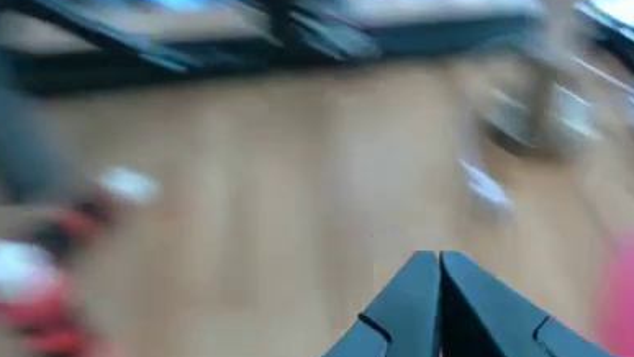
The distance from the camera to the point at [308, 128] is 0.514 meters.
The distance of the point at [605, 67] from the point at [633, 58] is about 0.033 meters.
From the camera's viewpoint, the farther of the point at [605, 67] and the point at [218, 238] is the point at [605, 67].
Seen from the camera, of the point at [633, 58] and the point at [61, 46] the further one is the point at [61, 46].
Along the camera's viewing axis, the point at [125, 110] is 0.561 meters out.
